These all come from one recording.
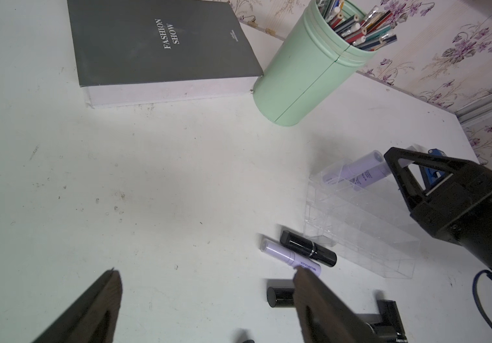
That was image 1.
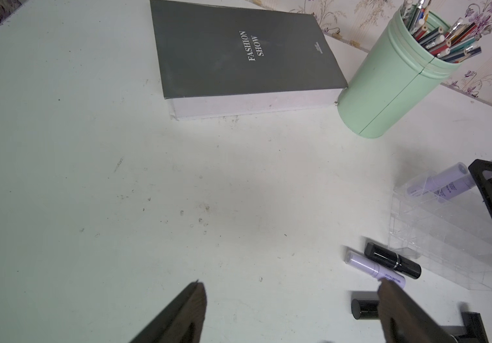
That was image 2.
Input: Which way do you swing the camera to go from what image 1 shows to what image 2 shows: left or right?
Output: left
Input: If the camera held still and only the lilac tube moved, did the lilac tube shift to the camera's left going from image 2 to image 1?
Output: yes
